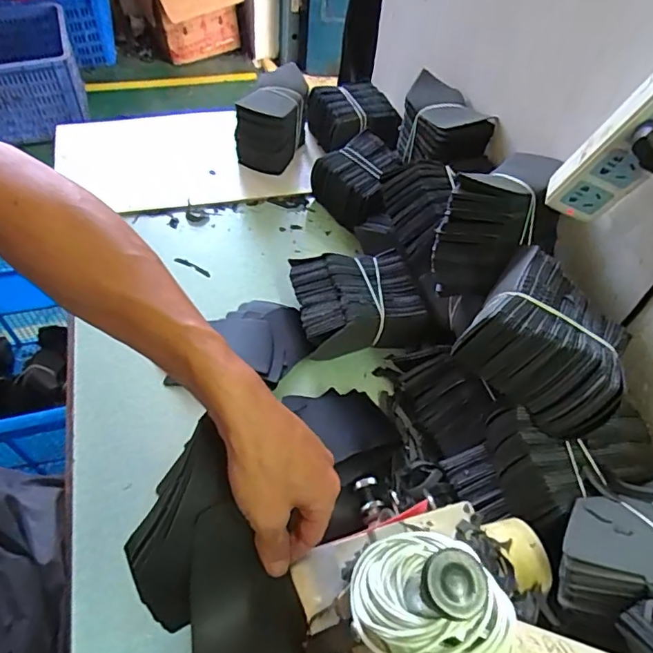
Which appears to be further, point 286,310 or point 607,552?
point 286,310

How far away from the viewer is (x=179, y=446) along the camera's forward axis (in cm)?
58.1

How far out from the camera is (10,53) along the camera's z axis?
223.9cm

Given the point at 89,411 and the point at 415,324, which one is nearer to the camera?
the point at 89,411

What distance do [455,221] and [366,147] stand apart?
313 millimetres

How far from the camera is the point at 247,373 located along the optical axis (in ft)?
1.126

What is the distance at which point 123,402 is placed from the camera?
1.987ft

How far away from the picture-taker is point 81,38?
7.751 ft

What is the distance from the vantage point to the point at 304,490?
0.340 m

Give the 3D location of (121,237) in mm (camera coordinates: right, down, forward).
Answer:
(-135, -59, 349)

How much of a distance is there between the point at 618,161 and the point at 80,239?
16.59 inches

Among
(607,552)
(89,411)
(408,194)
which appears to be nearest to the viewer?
(607,552)

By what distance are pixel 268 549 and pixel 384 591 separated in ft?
0.510

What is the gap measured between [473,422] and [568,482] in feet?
0.405

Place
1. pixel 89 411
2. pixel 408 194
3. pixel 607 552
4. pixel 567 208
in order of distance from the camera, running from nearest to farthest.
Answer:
pixel 607 552 < pixel 567 208 < pixel 89 411 < pixel 408 194

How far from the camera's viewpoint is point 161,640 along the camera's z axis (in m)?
0.471

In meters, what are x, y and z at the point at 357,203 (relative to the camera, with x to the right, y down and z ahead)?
(0.045, -0.180, 0.778)

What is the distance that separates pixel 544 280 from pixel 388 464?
0.248m

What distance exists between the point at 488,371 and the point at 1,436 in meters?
0.811

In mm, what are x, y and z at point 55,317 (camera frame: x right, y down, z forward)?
(-768, -24, 1498)

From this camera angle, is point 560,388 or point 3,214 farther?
point 560,388

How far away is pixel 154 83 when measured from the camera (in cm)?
238.4

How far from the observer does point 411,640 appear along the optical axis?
0.204 meters
